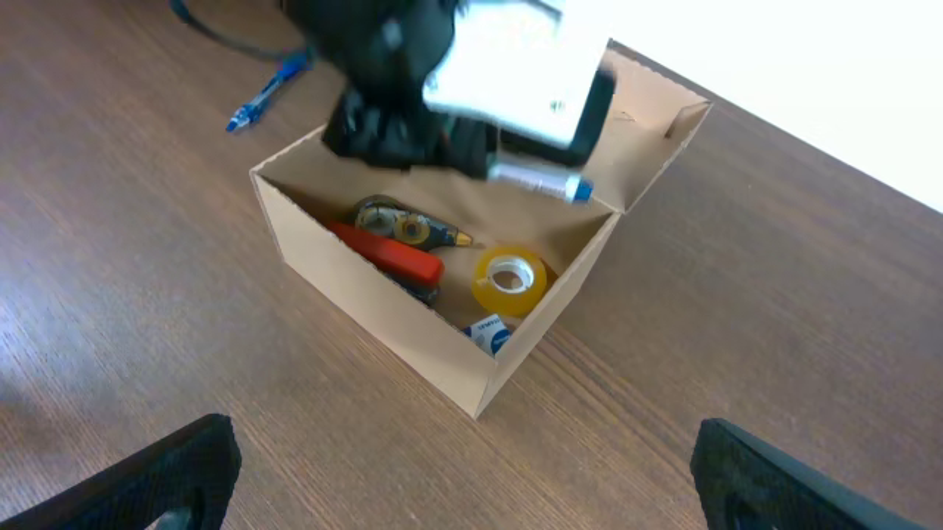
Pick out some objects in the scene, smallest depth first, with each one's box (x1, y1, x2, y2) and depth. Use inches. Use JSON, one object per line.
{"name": "red marker", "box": [327, 222, 444, 289], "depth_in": 13.3}
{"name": "yellow tape roll", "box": [472, 246, 547, 317], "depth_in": 14.9}
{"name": "cardboard box", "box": [250, 50, 710, 417], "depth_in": 15.0}

